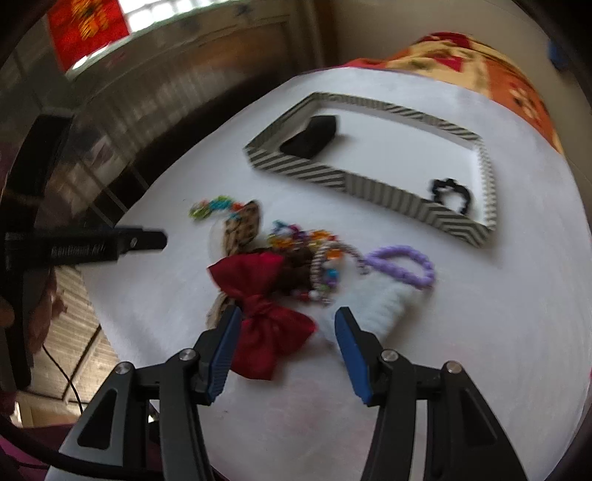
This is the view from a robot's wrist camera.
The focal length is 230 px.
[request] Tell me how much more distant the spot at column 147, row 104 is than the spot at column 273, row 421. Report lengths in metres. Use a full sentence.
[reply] How much farther the spot at column 147, row 104 is than the spot at column 273, row 421 from the camera: 0.187 m.
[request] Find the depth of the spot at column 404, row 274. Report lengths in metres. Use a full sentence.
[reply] The spot at column 404, row 274 is at a depth of 0.166 m.
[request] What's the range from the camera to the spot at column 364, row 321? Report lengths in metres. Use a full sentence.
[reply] The range from the camera to the spot at column 364, row 321 is 0.151 m.
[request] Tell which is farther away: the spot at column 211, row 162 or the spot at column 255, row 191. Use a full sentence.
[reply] As for the spot at column 211, row 162 and the spot at column 255, row 191, the farther away is the spot at column 211, row 162.
